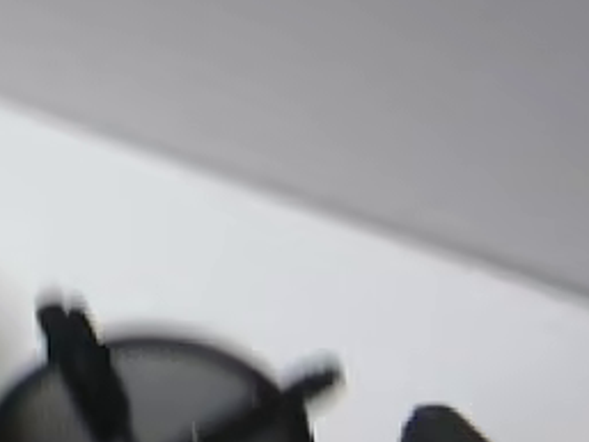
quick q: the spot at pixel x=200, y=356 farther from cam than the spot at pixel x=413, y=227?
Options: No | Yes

No

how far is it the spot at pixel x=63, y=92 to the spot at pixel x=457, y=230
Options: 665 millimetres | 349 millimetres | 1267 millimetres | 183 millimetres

183 millimetres

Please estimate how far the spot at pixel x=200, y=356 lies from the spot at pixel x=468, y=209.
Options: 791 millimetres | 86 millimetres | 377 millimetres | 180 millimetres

180 millimetres

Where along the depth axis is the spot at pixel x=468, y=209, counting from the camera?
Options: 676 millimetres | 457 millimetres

457 millimetres

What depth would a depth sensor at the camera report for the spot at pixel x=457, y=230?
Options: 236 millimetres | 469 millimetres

469 millimetres

